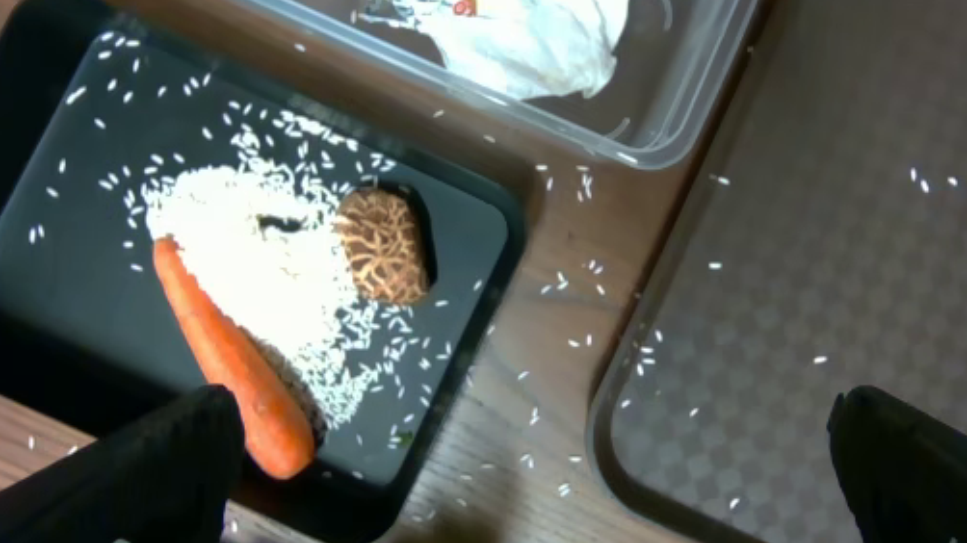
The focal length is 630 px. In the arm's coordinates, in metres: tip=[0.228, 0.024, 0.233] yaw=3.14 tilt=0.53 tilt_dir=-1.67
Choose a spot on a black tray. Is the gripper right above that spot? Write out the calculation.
Black tray: at (47, 322)
Going straight down, the gripper lands at: (516, 293)
Error right in the picture ≈ -0.250 m
Error up in the picture ≈ -0.016 m
Picture right, in the arm's axes = (cos(yaw), sin(yaw)) = (cos(3.14), sin(3.14)) = (-1.000, 0.002)
Picture up, in the arm's axes = (-sin(yaw), cos(yaw)) = (-0.002, -1.000)
Move = error right * picture right + error up * picture up = -0.250 * (-1.000, 0.002) + (-0.016) * (-0.002, -1.000) = (0.250, 0.015) m
Target = tip + move = (0.228, 0.024) + (0.250, 0.015) = (0.478, 0.039) m
Distance to move = sqrt(0.250^2 + 0.015^2) = 0.250 m
Lined up (within 0.02 m)? 0.250 >= 0.02, so no
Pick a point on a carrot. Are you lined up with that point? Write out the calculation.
Carrot: at (235, 368)
Going straight down, the gripper lands at: (516, 293)
Error right in the picture ≈ -0.140 m
Error up in the picture ≈ -0.036 m
Picture right, in the arm's axes = (cos(yaw), sin(yaw)) = (cos(3.14), sin(3.14)) = (-1.000, 0.002)
Picture up, in the arm's axes = (-sin(yaw), cos(yaw)) = (-0.002, -1.000)
Move = error right * picture right + error up * picture up = -0.140 * (-1.000, 0.002) + (-0.036) * (-0.002, -1.000) = (0.140, 0.036) m
Target = tip + move = (0.228, 0.024) + (0.140, 0.036) = (0.368, 0.060) m
Distance to move = sqrt(0.140^2 + 0.036^2) = 0.145 m
Lined up (within 0.02 m)? 0.145 >= 0.02, so no
